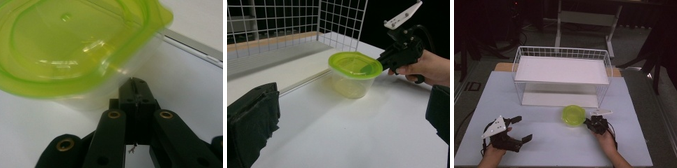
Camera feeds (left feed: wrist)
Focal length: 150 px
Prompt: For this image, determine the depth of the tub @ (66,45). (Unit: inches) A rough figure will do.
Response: 6 in.

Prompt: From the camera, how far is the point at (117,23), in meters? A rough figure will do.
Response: 0.17 m.

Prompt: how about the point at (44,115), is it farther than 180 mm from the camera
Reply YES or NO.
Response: NO.

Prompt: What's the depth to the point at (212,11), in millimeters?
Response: 142 mm.

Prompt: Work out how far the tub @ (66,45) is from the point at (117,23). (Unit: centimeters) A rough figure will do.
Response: 6 cm.

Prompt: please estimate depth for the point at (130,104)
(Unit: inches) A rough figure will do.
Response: 3 in.

